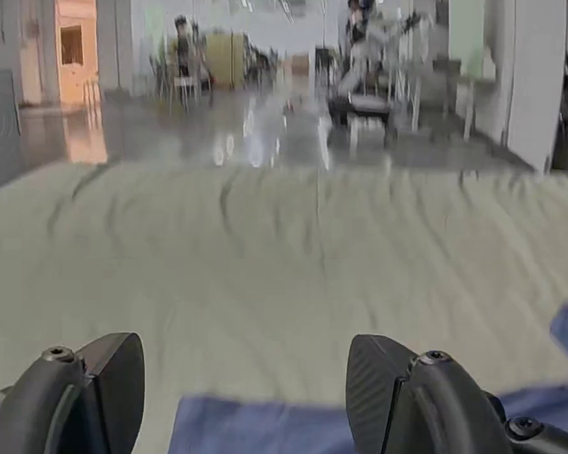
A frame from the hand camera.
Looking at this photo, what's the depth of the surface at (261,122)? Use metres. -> Roughly 4.284 m.
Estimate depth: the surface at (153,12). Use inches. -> Roughly 241.1 in.
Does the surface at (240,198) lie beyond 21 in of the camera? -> Yes.
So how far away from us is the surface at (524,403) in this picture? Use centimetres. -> Roughly 31.8 cm.
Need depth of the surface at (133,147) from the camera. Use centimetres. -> Roughly 339.3 cm.
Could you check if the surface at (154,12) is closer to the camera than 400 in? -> Yes.
